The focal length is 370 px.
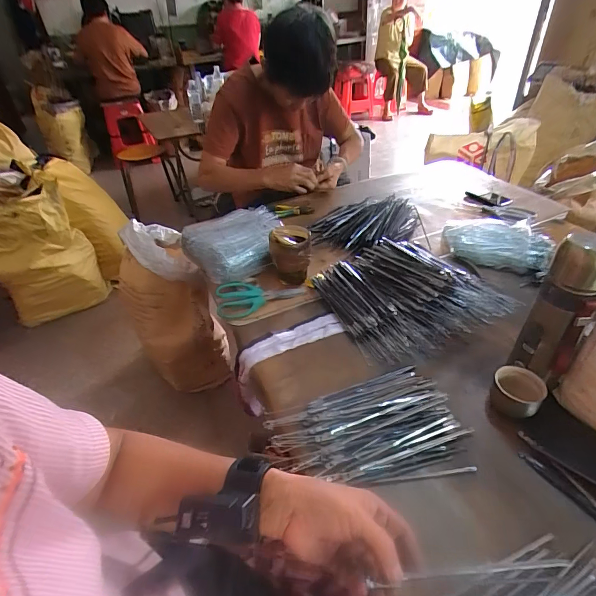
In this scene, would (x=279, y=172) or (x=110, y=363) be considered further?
(x=110, y=363)

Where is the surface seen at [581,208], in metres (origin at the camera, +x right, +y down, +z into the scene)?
(1.007, -0.319, 1.306)

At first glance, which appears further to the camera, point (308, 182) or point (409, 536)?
point (308, 182)

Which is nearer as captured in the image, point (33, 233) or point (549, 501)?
point (549, 501)

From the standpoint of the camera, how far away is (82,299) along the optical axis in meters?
1.65

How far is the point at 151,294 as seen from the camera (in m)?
1.14

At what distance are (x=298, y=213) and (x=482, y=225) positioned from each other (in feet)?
1.55

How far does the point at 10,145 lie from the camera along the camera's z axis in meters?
2.10

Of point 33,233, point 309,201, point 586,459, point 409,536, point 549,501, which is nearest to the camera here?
point 409,536

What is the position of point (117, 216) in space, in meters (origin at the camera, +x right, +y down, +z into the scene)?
(-0.864, -0.392, 1.763)

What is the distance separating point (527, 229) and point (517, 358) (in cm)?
44.0

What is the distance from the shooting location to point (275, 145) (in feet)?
3.75

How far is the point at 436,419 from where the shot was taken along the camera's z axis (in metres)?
0.51

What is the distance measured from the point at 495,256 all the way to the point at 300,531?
699 mm

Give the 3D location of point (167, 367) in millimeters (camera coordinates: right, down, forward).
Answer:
(-447, 237, 1254)

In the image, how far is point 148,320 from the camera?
1.17 meters

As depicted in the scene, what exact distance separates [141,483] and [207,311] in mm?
846

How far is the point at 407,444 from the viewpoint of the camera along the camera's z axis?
48.7cm

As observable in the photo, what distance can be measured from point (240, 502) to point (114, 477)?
14.4 centimetres

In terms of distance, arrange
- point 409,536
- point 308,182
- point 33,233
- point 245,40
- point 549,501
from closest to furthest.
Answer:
1. point 409,536
2. point 549,501
3. point 308,182
4. point 33,233
5. point 245,40

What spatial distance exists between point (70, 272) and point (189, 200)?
0.93 meters

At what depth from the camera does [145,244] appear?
1100mm

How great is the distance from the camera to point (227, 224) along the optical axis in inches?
34.19
